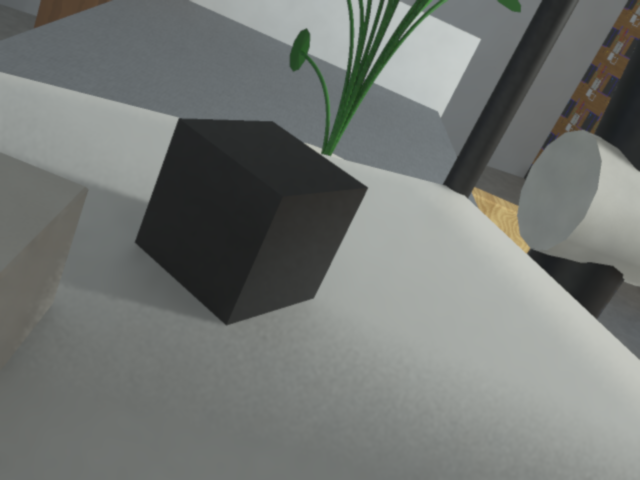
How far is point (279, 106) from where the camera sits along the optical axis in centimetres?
111.9

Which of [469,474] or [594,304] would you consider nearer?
[469,474]

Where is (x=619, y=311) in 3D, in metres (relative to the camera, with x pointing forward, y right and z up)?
(3.071, 1.281, -0.306)

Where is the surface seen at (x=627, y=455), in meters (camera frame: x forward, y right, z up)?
(0.256, 0.110, -0.077)

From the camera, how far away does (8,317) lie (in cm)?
15.5

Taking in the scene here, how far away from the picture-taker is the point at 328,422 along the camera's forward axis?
202 mm

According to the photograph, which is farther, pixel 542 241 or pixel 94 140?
pixel 542 241

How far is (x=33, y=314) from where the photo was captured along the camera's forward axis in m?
0.178

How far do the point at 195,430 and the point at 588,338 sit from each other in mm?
223

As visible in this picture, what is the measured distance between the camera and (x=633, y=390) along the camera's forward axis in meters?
0.307

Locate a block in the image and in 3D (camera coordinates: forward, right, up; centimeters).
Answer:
[246,216], at (21.3, -2.2, 0.7)

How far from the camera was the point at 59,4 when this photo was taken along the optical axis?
1391 millimetres

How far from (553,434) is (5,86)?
0.262 m

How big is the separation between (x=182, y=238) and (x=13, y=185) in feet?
0.227

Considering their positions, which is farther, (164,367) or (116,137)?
(116,137)

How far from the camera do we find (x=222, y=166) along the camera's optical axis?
21.6 centimetres

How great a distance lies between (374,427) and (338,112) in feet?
1.488

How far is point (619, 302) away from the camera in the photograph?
3177 millimetres
